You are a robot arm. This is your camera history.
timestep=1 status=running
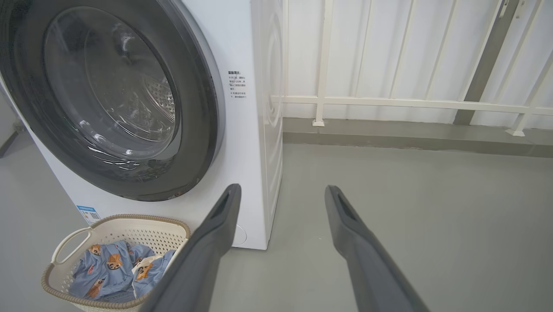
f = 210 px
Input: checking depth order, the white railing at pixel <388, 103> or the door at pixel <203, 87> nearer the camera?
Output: The door
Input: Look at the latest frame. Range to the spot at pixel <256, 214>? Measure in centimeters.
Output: ~52.8 centimeters
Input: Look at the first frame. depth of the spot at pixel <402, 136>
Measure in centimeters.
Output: ~112.3 centimeters
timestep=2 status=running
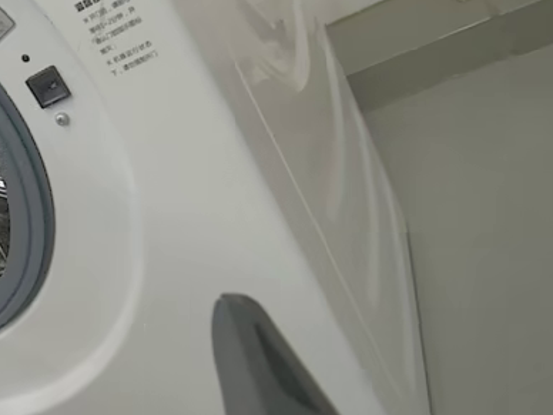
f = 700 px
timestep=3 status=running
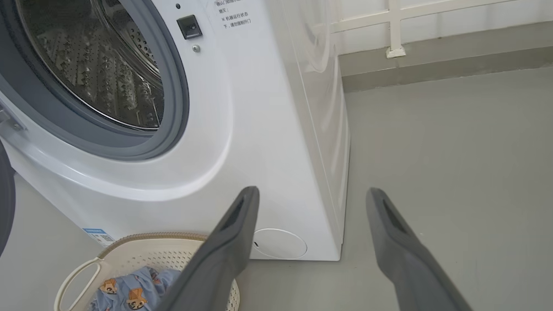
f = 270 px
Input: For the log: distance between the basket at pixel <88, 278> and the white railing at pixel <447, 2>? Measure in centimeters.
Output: ~124.9 centimeters
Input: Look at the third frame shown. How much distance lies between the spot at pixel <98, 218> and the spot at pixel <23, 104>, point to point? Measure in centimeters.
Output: ~26.1 centimeters
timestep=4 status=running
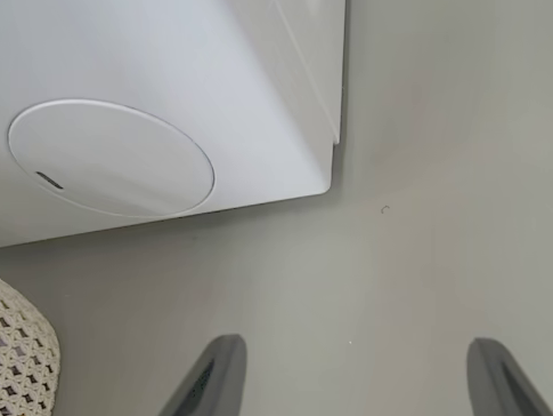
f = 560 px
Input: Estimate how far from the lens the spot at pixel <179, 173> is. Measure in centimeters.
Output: ~31.6 centimeters
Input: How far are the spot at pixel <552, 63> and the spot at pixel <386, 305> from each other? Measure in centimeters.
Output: ~18.1 centimeters
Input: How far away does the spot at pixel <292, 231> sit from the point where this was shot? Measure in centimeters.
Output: ~35.1 centimeters
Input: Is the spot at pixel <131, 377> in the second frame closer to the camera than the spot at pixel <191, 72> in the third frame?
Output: No
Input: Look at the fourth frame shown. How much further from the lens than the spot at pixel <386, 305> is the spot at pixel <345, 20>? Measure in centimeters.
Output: ~12.1 centimeters
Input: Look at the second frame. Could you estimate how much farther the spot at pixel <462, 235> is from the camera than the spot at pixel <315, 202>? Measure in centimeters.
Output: ~38.6 centimeters
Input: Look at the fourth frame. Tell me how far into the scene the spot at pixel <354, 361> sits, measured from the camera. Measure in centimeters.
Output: ~29.3 centimeters
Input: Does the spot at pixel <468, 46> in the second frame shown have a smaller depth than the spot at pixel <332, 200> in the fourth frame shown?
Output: No
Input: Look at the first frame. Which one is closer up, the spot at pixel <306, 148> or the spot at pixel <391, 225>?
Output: The spot at pixel <391, 225>
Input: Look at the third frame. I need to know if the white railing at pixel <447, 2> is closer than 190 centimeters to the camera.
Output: Yes
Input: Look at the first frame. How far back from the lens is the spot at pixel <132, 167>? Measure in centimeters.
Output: ~48.5 centimeters
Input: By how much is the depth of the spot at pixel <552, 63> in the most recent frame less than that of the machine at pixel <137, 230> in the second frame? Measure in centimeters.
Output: 11.1 centimeters
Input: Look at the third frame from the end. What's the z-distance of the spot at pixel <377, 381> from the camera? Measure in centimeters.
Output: ~51.8 centimeters
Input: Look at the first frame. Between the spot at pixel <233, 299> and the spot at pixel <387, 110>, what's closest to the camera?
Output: The spot at pixel <233, 299>
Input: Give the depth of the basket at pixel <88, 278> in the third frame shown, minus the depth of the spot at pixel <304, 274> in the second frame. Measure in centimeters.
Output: 8.5 centimeters
